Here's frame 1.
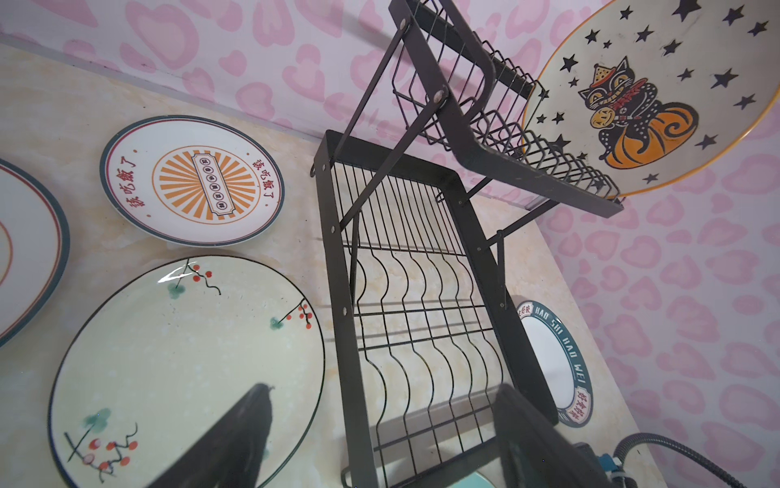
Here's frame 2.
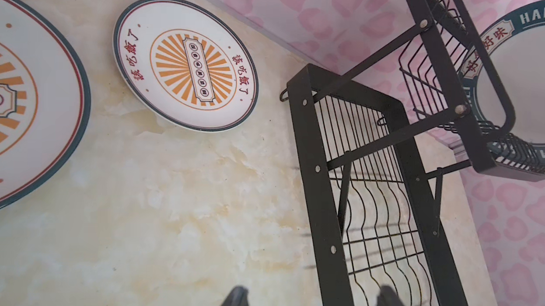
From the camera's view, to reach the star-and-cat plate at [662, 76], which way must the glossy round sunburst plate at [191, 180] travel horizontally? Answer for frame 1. Right.
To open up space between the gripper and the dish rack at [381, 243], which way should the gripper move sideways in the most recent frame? Left.
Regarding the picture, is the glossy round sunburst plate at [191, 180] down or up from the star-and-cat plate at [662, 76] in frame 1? Down.
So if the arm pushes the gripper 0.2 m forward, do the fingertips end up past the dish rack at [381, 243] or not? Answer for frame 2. No.
